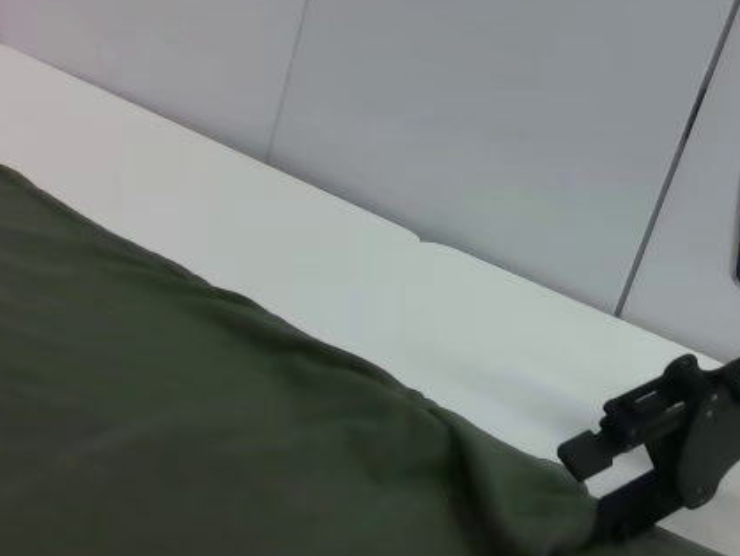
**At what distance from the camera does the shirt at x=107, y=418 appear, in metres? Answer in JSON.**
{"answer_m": 0.506}

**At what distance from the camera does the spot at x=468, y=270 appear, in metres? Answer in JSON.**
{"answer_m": 0.889}

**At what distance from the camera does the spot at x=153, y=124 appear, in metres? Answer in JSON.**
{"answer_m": 1.029}

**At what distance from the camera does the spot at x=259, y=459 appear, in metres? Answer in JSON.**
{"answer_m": 0.508}

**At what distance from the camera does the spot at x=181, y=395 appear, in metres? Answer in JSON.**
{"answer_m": 0.547}

